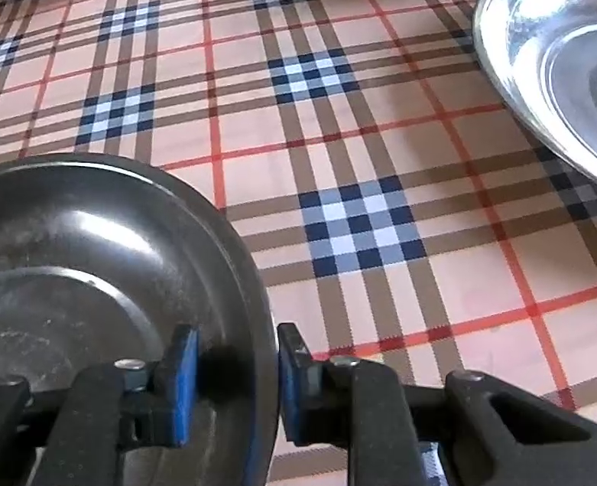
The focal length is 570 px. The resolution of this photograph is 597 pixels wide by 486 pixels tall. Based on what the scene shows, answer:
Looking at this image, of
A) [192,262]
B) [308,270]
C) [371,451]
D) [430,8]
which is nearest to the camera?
[371,451]

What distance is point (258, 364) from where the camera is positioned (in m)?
0.128

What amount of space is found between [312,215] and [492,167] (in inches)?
2.99

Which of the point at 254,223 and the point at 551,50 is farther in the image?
the point at 551,50

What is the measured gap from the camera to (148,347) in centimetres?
16.7

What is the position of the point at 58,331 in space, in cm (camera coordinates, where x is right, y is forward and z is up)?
(-7.7, 17.3, -3.0)

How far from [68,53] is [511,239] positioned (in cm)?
27.4

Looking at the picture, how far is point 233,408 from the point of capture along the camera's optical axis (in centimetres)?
13.4

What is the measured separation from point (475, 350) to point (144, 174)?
120mm

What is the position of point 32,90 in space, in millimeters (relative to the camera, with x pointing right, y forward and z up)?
(-153, 298, 88)

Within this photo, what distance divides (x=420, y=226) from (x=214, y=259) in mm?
85

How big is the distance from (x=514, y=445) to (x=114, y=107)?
0.850ft

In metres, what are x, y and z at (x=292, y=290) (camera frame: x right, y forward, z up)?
(-0.002, 0.197, -0.016)

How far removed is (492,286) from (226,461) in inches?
4.32

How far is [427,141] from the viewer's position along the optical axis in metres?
0.233

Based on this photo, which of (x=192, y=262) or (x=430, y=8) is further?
(x=430, y=8)

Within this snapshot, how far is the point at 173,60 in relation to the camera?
29.7 cm

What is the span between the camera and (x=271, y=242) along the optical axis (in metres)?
0.210

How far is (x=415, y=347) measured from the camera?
17.8cm

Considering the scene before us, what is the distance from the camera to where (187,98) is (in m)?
0.272

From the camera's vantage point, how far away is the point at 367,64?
274mm

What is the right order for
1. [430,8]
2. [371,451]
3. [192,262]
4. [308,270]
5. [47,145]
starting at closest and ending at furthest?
[371,451]
[192,262]
[308,270]
[47,145]
[430,8]
